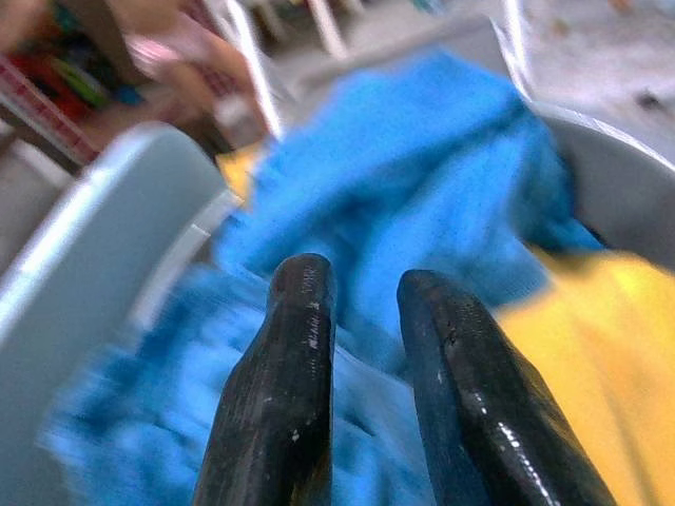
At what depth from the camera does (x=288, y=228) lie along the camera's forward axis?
0.532 feet

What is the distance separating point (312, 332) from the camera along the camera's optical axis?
0.070 metres

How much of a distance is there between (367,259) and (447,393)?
0.097m

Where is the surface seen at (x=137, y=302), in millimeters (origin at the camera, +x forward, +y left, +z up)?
(331, 159, -40)

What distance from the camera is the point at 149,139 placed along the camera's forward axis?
356 millimetres

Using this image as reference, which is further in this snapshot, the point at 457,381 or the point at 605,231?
the point at 605,231

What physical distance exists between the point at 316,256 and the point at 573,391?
0.288 ft

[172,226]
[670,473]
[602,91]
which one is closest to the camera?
[670,473]

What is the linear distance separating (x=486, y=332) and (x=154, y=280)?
12.85 inches

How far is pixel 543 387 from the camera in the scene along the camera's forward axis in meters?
0.065

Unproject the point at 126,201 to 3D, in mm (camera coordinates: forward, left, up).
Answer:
(335, 170, 39)

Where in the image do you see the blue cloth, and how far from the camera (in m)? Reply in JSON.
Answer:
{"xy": [423, 159], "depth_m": 0.167}

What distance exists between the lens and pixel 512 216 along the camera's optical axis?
157 millimetres

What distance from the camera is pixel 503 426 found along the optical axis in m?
0.057

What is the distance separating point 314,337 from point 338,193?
0.099 m

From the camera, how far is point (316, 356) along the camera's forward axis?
6.7 cm

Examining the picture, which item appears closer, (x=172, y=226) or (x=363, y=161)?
(x=363, y=161)

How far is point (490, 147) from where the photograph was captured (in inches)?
6.64
